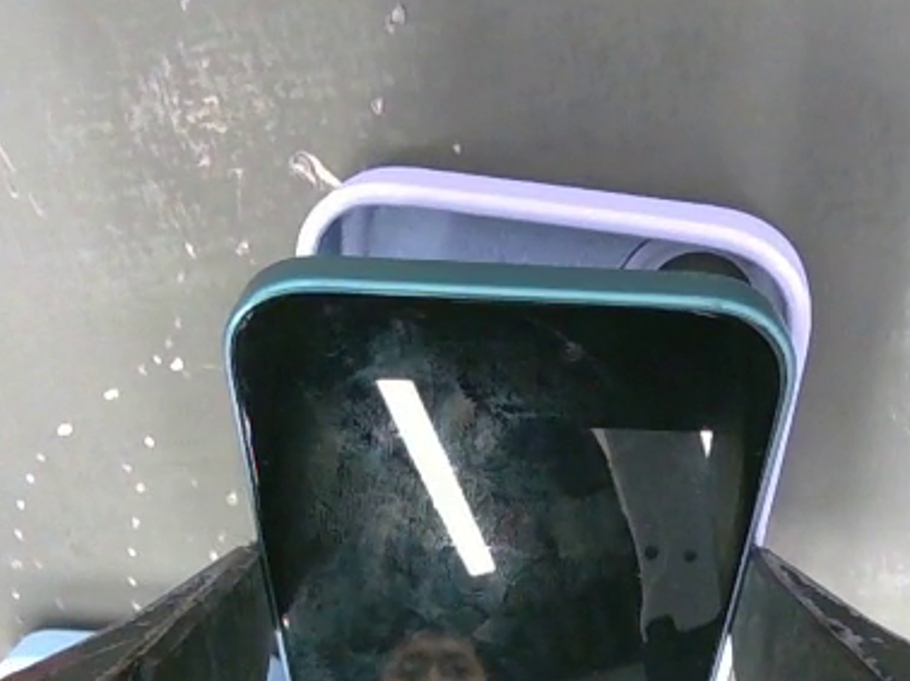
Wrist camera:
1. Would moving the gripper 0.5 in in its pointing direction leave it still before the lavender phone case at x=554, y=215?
Yes.
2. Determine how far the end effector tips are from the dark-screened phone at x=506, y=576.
Estimated at 0.3 in.
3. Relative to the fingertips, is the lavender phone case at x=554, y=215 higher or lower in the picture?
In the picture, the lavender phone case at x=554, y=215 appears higher than the fingertips.
